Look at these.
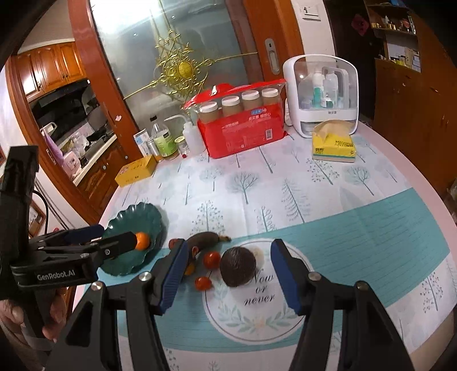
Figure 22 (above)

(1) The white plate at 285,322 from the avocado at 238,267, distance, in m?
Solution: 0.125m
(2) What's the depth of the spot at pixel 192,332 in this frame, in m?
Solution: 0.232m
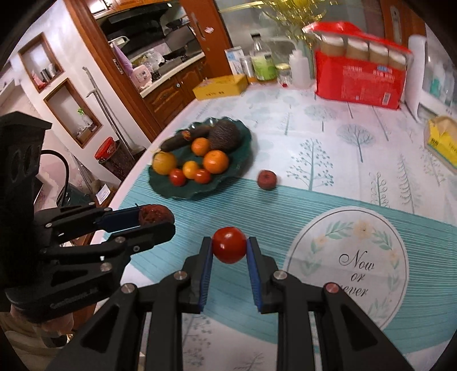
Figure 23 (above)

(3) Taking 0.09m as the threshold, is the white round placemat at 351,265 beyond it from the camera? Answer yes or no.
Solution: yes
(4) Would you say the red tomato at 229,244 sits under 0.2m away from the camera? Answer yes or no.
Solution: yes
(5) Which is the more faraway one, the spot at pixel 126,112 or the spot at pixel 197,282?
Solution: the spot at pixel 126,112
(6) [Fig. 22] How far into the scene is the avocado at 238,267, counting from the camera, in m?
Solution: 0.262m
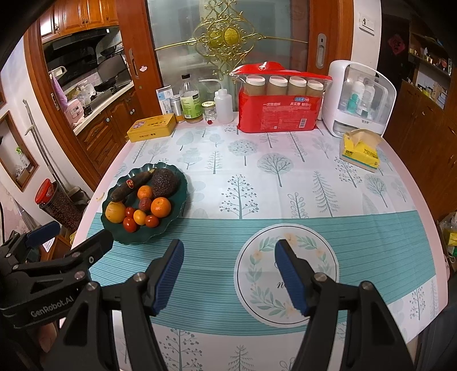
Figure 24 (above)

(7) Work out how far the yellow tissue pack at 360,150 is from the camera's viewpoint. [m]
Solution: 0.399m
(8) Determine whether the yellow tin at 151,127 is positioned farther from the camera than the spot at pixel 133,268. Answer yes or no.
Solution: yes
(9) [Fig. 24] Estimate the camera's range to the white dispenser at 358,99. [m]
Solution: 0.430m
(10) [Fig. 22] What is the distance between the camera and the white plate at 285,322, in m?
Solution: 0.214m
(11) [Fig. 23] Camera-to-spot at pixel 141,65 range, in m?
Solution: 0.986m
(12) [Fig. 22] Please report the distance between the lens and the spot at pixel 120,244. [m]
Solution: 0.128m
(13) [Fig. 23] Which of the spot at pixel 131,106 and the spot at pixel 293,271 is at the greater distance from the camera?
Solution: the spot at pixel 131,106
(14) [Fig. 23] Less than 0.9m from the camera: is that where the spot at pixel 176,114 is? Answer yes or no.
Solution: no
